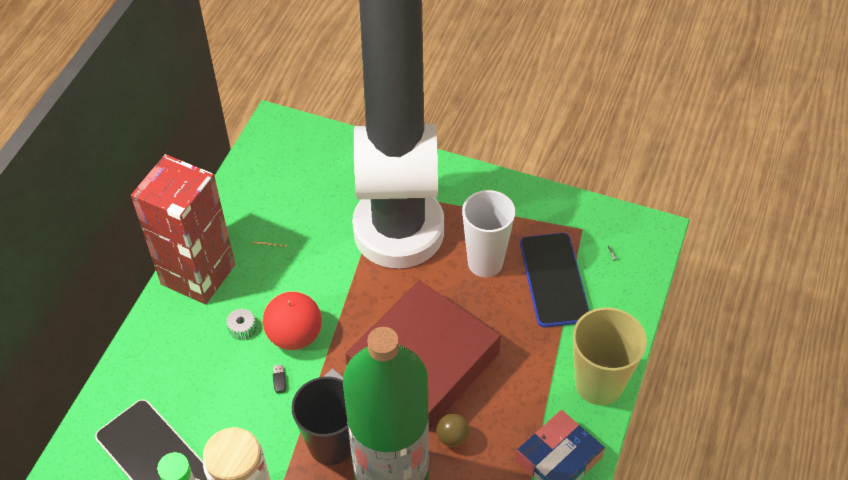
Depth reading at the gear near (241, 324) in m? 1.49m
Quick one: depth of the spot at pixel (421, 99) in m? 1.41m
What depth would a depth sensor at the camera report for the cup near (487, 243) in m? 1.48m
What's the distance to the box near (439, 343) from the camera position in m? 1.44m
